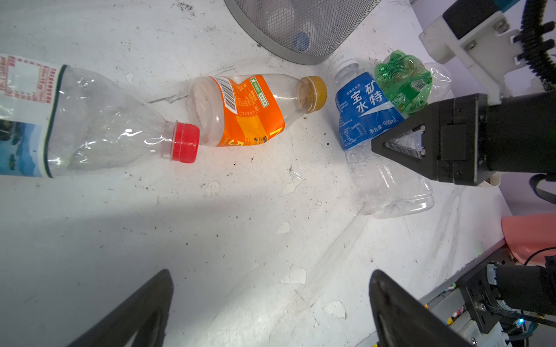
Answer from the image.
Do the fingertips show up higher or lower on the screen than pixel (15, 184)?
lower
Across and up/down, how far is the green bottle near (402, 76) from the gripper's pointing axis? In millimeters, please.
right by 213 mm / up by 73 mm
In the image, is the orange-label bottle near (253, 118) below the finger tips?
no
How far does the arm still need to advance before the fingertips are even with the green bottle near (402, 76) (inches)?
about 11.0 in
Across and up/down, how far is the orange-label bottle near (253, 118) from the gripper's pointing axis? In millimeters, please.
left by 18 mm / up by 41 mm
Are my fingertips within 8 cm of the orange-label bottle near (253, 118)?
no
